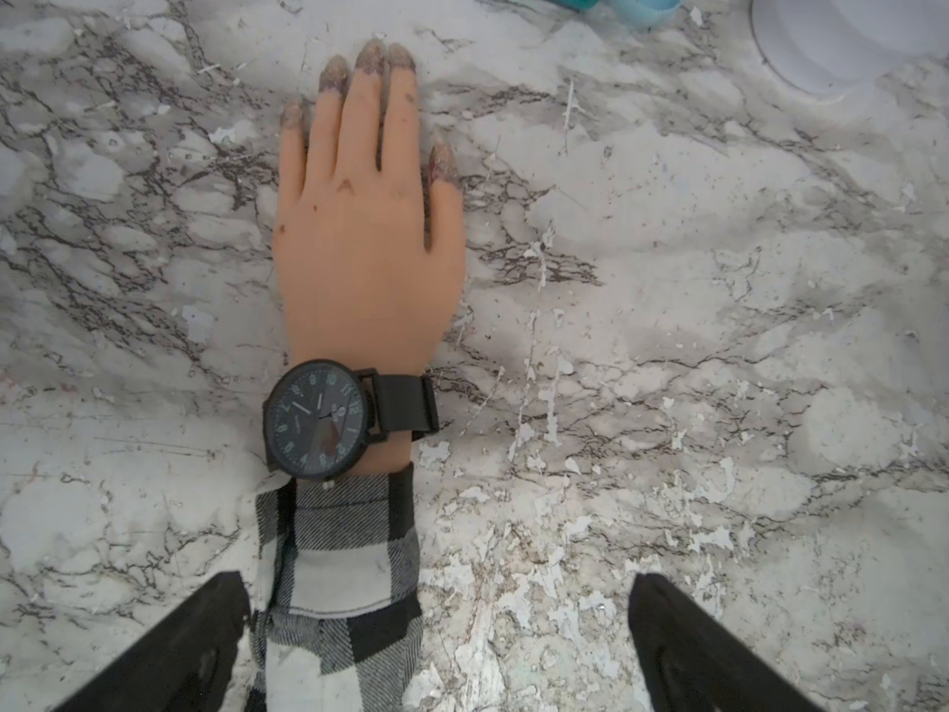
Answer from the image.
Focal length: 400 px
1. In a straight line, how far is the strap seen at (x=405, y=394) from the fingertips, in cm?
7.1 centimetres
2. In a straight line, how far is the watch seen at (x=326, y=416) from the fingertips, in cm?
6.7 centimetres
